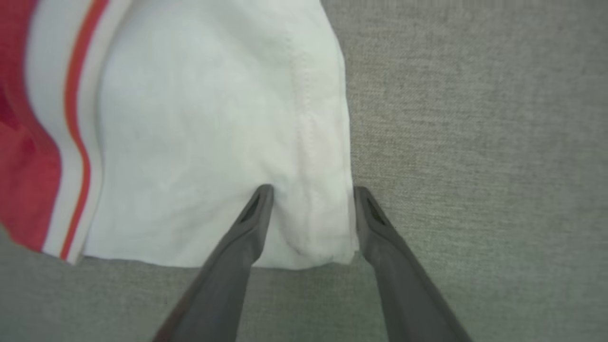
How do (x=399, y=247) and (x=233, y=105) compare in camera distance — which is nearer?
(x=399, y=247)

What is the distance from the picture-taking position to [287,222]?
0.099 m

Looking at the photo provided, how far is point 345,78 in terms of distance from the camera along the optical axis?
0.088m

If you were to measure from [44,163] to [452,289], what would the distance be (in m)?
0.186

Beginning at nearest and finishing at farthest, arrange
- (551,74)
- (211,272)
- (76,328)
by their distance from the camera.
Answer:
(211,272) < (551,74) < (76,328)

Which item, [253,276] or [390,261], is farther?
[253,276]

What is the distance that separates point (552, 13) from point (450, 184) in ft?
0.260

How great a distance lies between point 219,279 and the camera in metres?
0.064

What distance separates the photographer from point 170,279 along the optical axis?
0.103 meters

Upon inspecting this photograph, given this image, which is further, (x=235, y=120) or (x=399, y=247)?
(x=235, y=120)

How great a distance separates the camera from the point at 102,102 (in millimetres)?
98

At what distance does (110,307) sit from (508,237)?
0.177 m

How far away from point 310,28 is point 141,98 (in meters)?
0.075

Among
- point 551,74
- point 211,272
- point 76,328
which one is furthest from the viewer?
point 76,328

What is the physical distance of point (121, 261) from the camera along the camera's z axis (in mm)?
103

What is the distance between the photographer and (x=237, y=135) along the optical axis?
0.096 metres

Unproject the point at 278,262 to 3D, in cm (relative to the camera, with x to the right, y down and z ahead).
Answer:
(-1.1, 4.0, 10.0)

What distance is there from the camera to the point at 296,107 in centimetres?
9.2

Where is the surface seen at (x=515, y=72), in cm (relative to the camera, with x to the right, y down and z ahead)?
(8.2, -3.8, 8.6)

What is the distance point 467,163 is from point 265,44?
0.091 metres

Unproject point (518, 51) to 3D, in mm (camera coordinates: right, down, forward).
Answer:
(83, -46, 86)

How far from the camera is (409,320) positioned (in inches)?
2.35

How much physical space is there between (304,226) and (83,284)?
0.354ft
